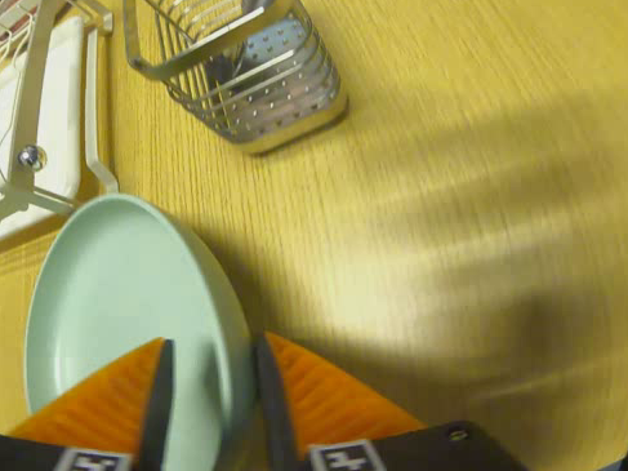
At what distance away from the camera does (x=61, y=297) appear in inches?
8.57

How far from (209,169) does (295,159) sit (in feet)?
0.178

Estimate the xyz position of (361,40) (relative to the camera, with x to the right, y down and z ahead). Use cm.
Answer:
(3.3, -12.6, 22.0)

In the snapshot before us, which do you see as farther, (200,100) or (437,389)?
(200,100)

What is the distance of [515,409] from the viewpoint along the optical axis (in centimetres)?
14.7

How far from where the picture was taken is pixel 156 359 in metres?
0.127

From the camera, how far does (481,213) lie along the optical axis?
0.175m

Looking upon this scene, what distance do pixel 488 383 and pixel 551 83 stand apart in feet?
0.520

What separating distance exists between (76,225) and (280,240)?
0.358ft

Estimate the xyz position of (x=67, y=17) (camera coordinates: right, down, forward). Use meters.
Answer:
(-0.256, -0.268, 0.339)

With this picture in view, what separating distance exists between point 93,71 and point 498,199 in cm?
30.0

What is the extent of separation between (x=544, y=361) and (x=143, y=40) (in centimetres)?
37.1

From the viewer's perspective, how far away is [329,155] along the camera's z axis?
0.209 metres

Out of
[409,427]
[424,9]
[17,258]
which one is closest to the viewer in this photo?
[409,427]

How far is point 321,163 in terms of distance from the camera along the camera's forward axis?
210 millimetres

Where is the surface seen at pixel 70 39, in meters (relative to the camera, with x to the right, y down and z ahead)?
(-0.218, -0.205, 0.301)

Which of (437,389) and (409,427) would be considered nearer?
(409,427)

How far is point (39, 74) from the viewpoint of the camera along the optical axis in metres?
0.214

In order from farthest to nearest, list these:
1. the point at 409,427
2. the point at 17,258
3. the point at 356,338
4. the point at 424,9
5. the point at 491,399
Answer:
the point at 17,258 > the point at 424,9 > the point at 356,338 > the point at 491,399 > the point at 409,427

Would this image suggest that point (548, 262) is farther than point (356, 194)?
No

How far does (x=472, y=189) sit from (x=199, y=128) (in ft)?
0.547

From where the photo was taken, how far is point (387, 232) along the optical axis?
18.9 cm

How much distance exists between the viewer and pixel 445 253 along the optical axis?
17.7cm
